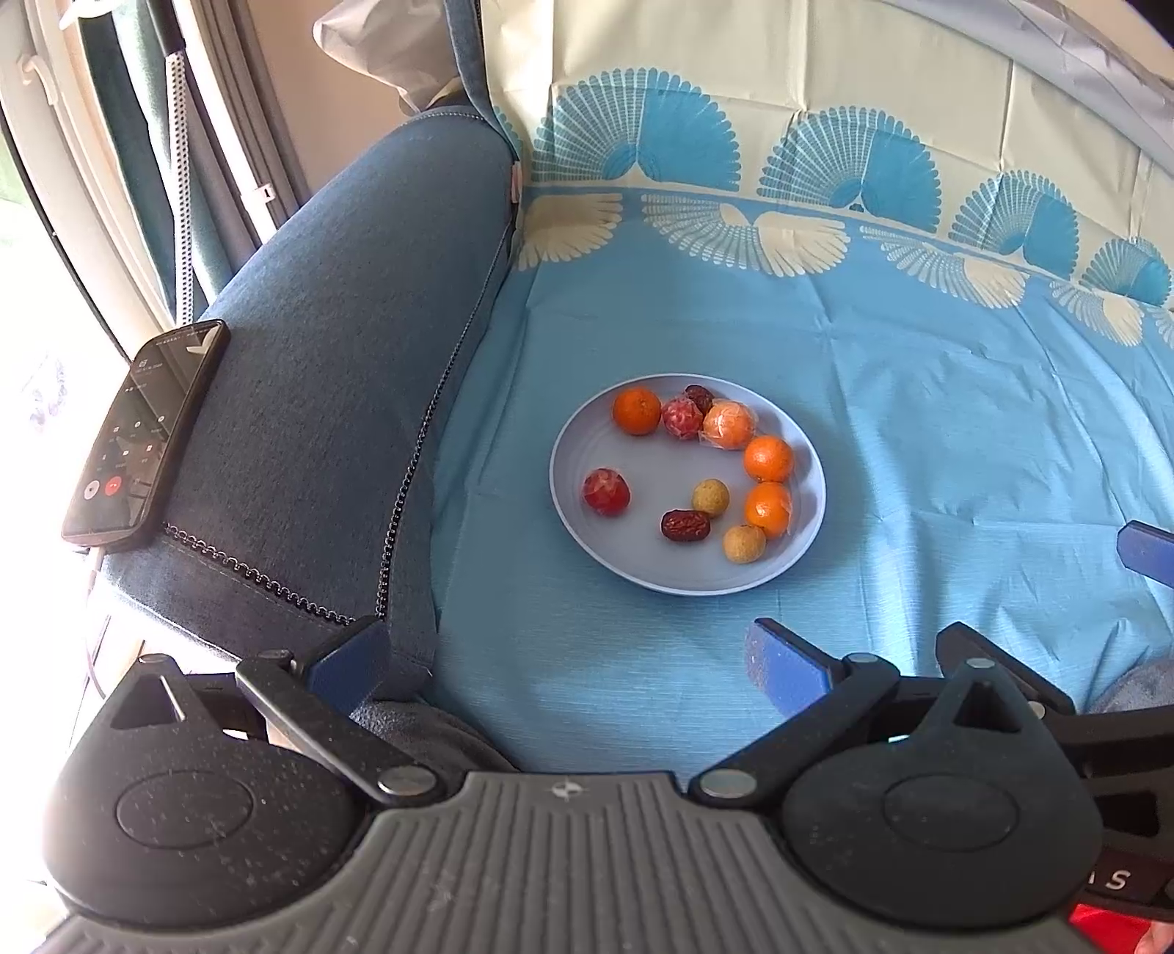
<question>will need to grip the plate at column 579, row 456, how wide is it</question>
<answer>Looks like 19.8 cm.</answer>
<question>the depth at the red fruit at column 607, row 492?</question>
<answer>I'd estimate 36.9 cm.</answer>
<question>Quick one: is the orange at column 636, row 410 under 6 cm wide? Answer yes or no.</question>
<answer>Yes</answer>
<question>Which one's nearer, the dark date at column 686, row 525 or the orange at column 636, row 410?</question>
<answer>The dark date is closer to the camera.</answer>
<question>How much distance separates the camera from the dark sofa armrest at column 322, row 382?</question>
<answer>About 29.6 cm from the camera.</answer>
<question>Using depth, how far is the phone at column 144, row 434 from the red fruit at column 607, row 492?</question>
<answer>The distance is about 29.5 cm.</answer>
